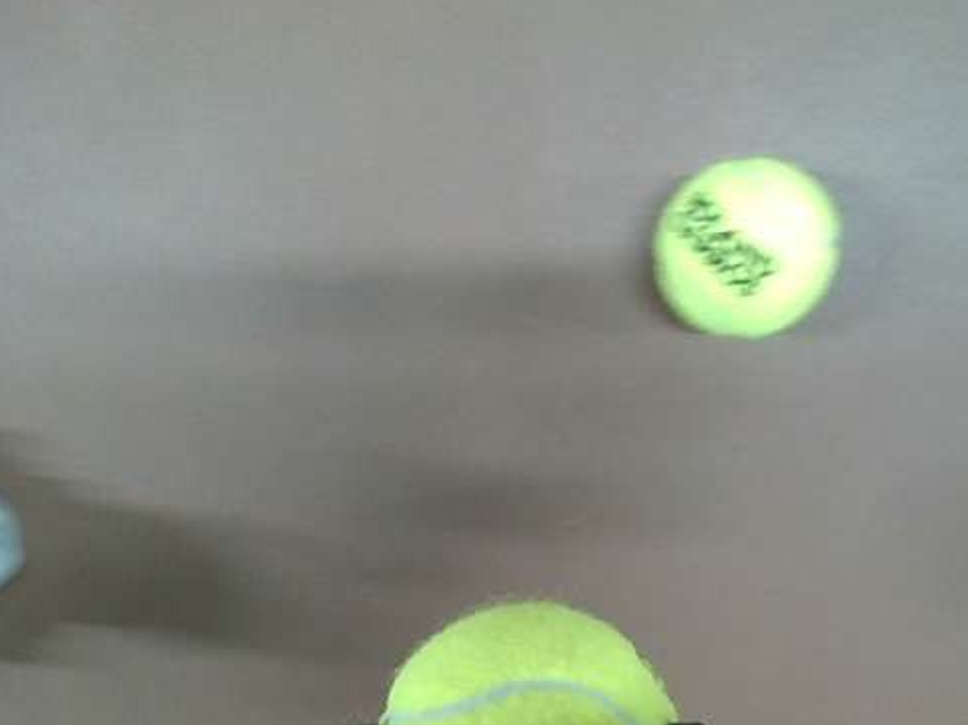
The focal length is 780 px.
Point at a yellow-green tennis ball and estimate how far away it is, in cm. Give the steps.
Pixel: (746, 233)
Endpoints: (654, 247), (838, 247)
Span in pixels = 838 − 654 = 184 px
Actual span ≈ 6.9 cm
Depth = focal length × actual span / span in pixels = 780 × 6.9 / 184 = 29.2 cm
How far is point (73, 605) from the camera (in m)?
0.44
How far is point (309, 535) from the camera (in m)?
0.40
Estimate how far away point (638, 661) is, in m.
0.16
